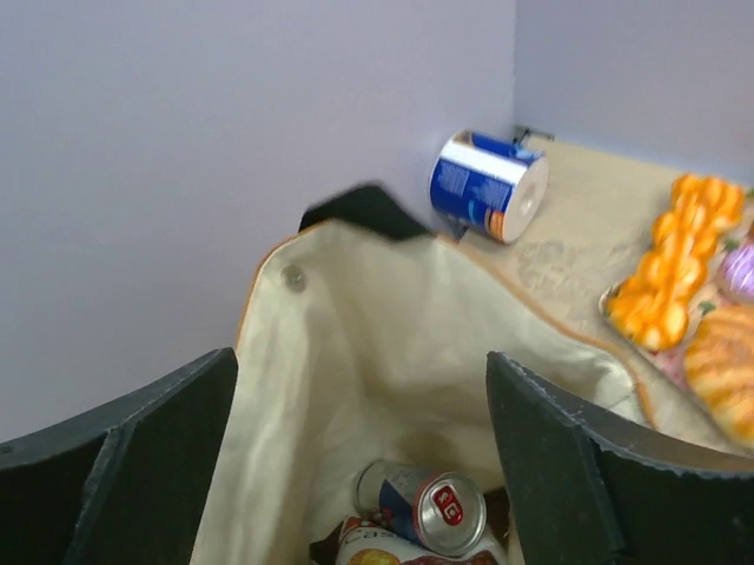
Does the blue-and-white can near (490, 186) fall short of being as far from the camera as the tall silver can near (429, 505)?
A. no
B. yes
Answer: A
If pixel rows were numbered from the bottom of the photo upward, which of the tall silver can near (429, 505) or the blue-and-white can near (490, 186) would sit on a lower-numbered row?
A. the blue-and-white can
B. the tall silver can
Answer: B
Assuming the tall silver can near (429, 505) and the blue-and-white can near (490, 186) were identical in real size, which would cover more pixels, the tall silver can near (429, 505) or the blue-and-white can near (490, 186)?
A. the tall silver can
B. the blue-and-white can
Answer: A
